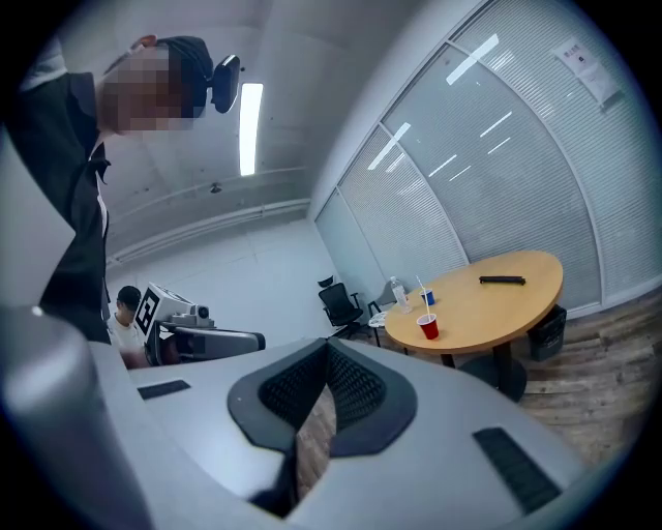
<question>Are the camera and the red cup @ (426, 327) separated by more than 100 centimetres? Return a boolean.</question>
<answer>false</answer>
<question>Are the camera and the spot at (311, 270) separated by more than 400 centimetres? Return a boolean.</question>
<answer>false</answer>
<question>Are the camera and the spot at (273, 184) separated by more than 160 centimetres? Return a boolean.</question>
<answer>true</answer>
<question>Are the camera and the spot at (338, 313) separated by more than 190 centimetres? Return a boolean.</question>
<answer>true</answer>
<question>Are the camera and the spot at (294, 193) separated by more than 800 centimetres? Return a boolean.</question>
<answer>false</answer>
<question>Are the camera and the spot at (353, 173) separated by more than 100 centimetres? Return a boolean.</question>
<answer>true</answer>
